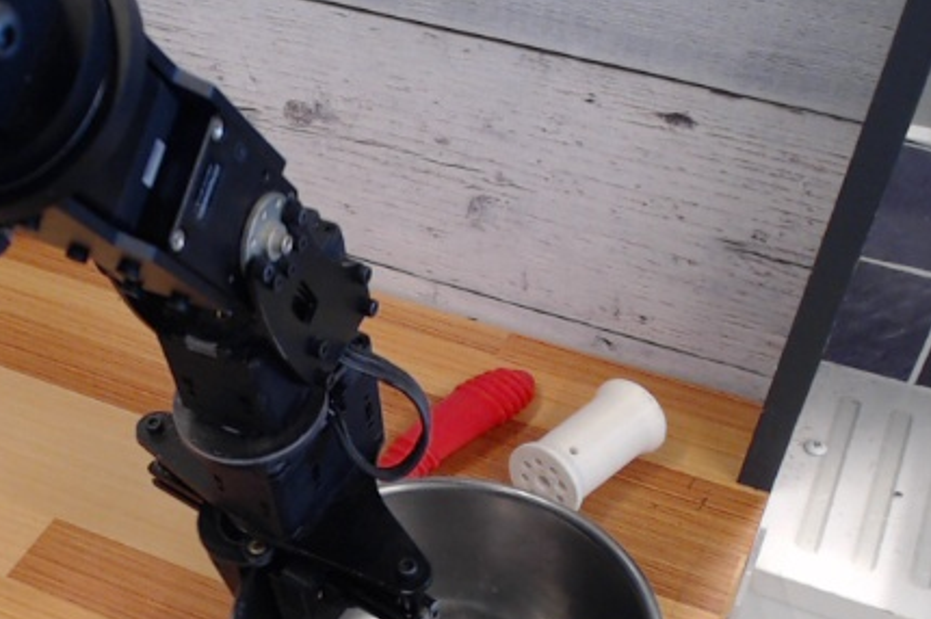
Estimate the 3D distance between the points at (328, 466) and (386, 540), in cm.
2.6
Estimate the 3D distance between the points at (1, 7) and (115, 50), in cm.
2.2
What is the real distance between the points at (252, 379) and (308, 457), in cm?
4.4
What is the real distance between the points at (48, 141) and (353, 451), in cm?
17.5
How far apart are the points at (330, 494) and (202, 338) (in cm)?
7.7
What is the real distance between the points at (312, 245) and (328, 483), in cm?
8.8
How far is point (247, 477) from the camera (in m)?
0.340
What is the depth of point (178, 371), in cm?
31.6
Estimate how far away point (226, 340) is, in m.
0.300
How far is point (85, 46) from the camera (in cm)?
19.9
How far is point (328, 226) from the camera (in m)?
0.316
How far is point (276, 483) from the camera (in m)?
0.335
